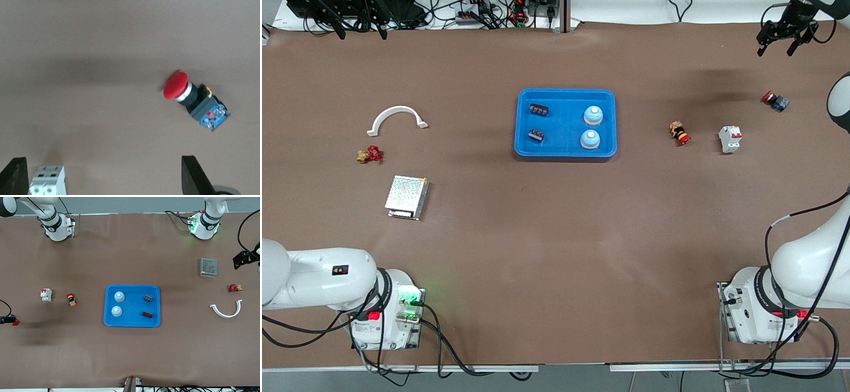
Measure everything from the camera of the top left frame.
What's the horizontal offset of the red push button @ x=195, y=98 from the tool tip in this view?
(A) right by 9.9 cm
(B) left by 9.9 cm
Answer: (A) right by 9.9 cm
How far ahead of the fingertips is the red push button @ x=195, y=98, measured along the gripper's pointing direction?
(A) 3.9 cm
(B) 2.0 cm
(C) 14.6 cm
(D) 7.6 cm
Answer: (C) 14.6 cm
